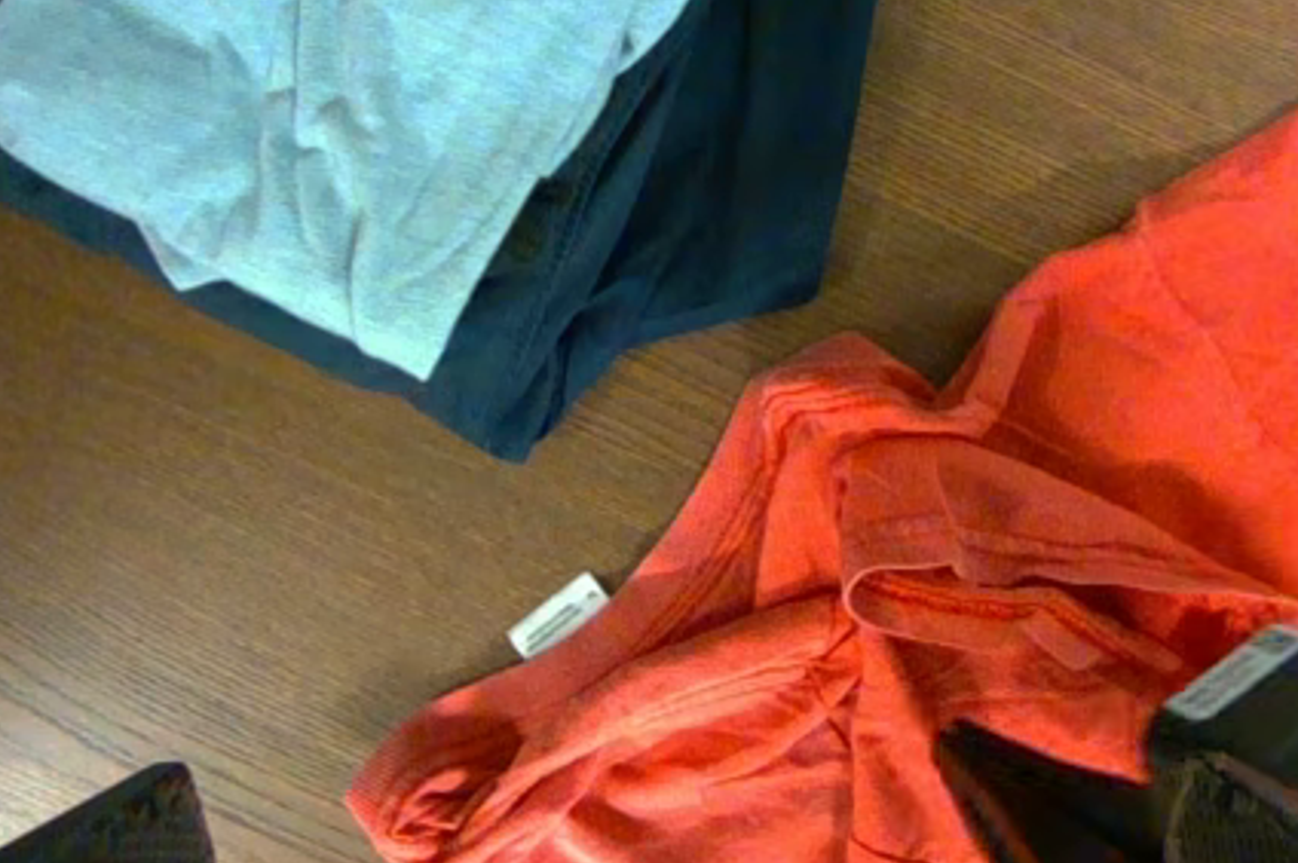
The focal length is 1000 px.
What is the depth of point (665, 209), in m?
0.287
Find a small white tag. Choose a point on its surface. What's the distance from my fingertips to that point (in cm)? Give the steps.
Where the fingertips would meet: at (690, 813), depth ≈ 9.5 cm
Small white tag: at (558, 619), depth ≈ 31.4 cm
Ahead = object depth − fingertip depth = 31.4 − 9.5 = 21.9 cm
Right of the fingertips ≈ -4.4 cm
Down from the fingertips ≈ 1.6 cm
Total distance = √(ahead² + right² + down²) = √(21.9² + (-4.4)² + 1.6²) = 22.4 cm
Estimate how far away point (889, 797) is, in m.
0.299
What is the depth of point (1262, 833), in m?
0.081
